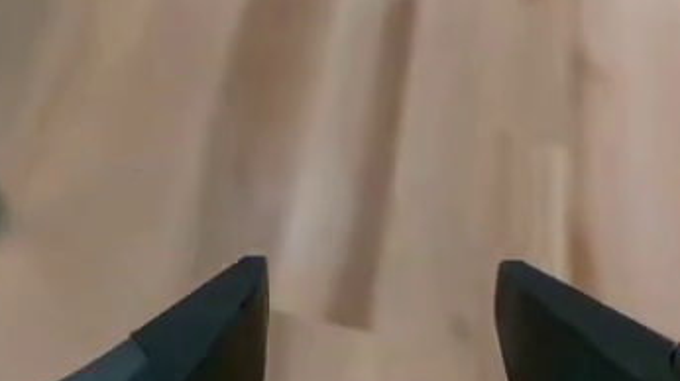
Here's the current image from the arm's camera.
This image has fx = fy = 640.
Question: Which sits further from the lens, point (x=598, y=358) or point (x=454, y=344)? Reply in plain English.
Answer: Between point (x=454, y=344) and point (x=598, y=358), the object deeper in the scene is point (x=454, y=344).

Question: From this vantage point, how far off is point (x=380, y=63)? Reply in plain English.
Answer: By my estimate, point (x=380, y=63) is 12.7 inches from the camera.

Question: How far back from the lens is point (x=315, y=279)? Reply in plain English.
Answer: From the lens, point (x=315, y=279) is about 10.7 inches away.

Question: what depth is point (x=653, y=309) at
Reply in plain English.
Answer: The depth of point (x=653, y=309) is 11.9 inches.

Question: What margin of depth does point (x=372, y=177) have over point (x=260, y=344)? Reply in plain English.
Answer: The depth of point (x=372, y=177) minus the depth of point (x=260, y=344) comes out to 7.9 inches.

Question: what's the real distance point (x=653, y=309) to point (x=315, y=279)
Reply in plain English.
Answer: Measured point to point, point (x=653, y=309) and point (x=315, y=279) are 6.4 inches apart.

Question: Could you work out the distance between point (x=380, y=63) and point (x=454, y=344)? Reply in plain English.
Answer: The distance separating point (x=380, y=63) and point (x=454, y=344) is roughly 5.6 inches.

